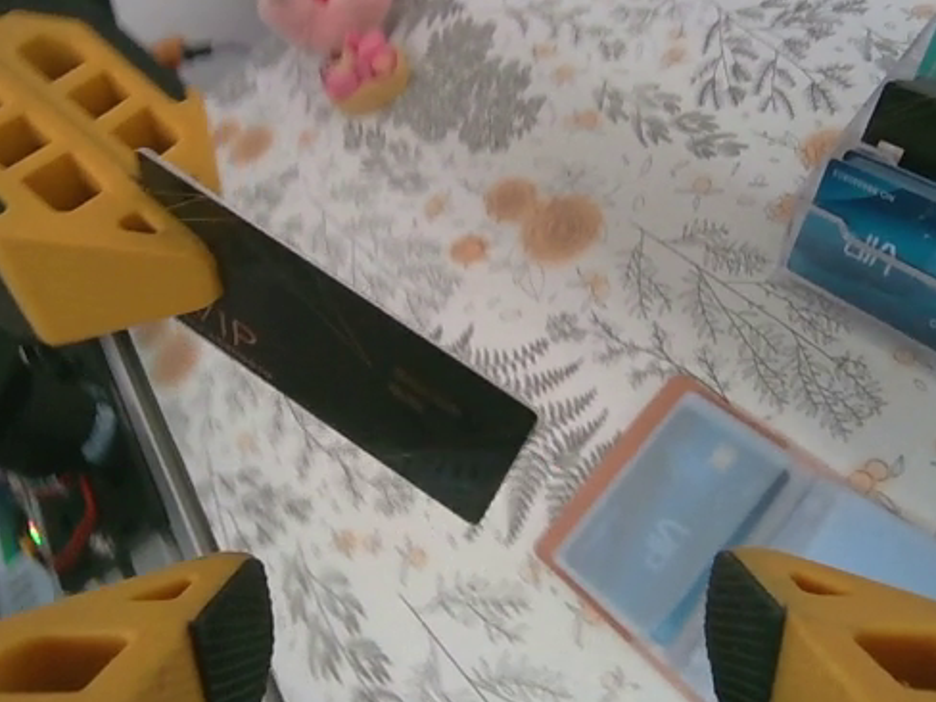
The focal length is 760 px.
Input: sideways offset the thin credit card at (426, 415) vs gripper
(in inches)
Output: left by 0.5in
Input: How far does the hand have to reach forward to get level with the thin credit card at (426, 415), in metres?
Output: 0.049m
